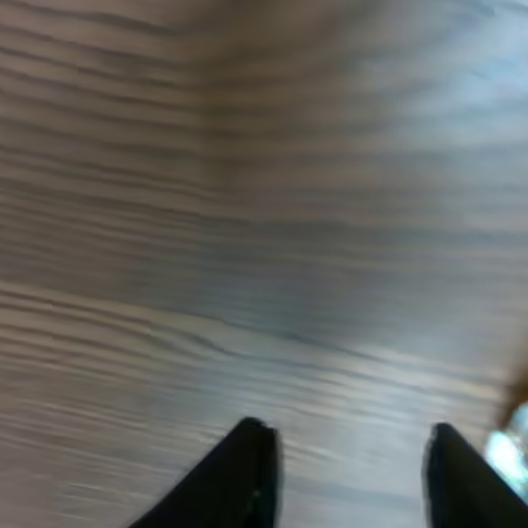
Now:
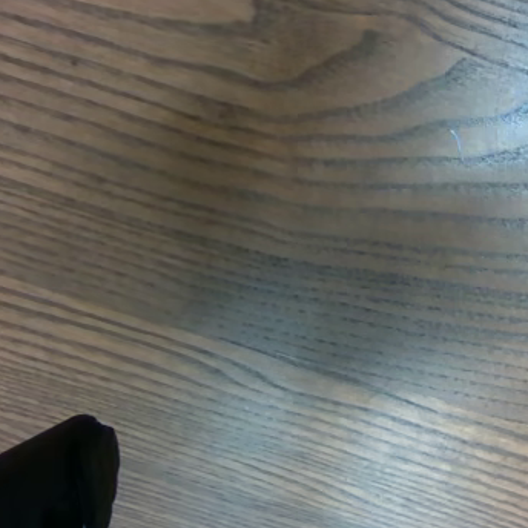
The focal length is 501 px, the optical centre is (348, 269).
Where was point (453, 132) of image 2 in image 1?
[376, 67]
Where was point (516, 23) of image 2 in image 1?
out of view
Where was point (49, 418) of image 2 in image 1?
[0, 407]
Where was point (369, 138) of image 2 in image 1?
[283, 80]
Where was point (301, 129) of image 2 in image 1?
[211, 76]
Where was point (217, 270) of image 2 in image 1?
[145, 236]
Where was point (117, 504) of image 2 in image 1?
[80, 486]
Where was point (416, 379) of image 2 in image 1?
[364, 331]
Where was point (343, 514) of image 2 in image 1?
[308, 474]
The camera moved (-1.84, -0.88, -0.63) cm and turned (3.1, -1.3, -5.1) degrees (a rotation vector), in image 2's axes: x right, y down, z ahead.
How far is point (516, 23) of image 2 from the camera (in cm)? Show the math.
Match in image 1: out of view, so can't triangulate
Estimated depth ≈ 14.9 cm
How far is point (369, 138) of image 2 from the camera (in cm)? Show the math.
Match in image 1: (283, 80)
Lens distortion: small
With the camera's turn undone = (283, 80) rotated by (-3.1, 1.3, 5.1) degrees = (311, 106)
Shift in x = 311 − 369 = -58 px
Pixels from centre = 311 − 348 = -37 px
Depth = (focal length × move right − pixels from centre × move ahead) / shift = (501 × (-1.84) − (-37) × (-0.63)) / (-58) = (-921.84 − 23.31) / (-58) = -945.15 / (-58) = 16.3 cm
